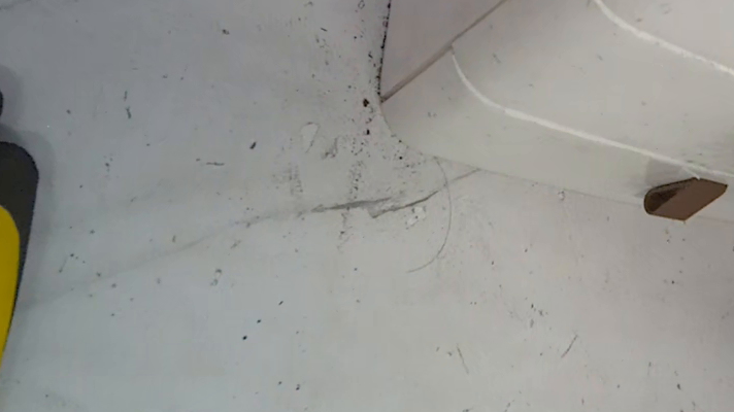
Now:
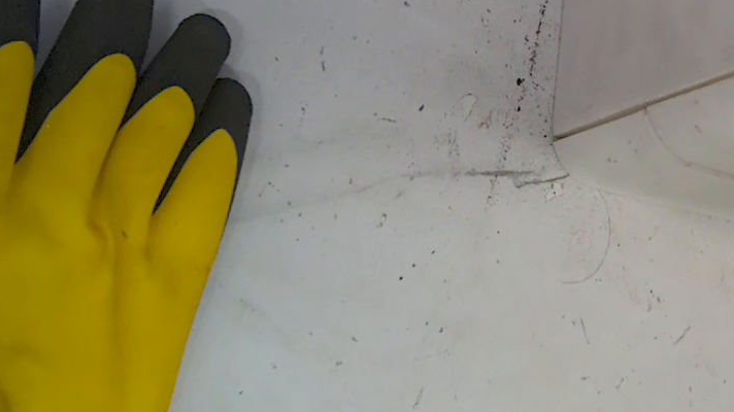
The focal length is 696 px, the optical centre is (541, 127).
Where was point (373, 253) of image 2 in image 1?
[208, 316]
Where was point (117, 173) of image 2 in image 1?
out of view
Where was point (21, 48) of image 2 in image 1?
out of view
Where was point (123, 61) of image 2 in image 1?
out of view
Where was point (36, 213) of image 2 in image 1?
out of view
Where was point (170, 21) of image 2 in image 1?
out of view
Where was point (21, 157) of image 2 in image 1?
out of view
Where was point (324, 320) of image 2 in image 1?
[153, 401]
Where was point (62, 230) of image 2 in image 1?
out of view
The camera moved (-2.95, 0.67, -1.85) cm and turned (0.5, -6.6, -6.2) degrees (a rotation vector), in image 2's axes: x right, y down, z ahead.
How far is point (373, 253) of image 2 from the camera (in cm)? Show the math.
Same point in image 1: (208, 316)
Lens distortion: small, but non-square pixels can throw off triangulation
Estimated depth ≈ 28.5 cm
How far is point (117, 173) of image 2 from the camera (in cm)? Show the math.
Same point in image 1: out of view, so can't triangulate
Estimated depth ≈ 23.1 cm
